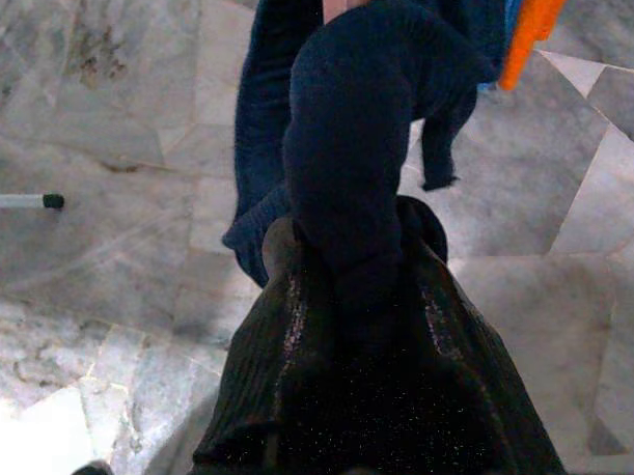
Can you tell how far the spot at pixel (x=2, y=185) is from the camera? About 829 millimeters.
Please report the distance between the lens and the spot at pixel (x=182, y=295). About 729 millimeters.
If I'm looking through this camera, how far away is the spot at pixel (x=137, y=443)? About 646 millimeters.
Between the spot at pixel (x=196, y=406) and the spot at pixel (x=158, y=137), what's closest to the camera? The spot at pixel (x=196, y=406).
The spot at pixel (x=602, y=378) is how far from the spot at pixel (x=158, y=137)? About 901 millimeters.
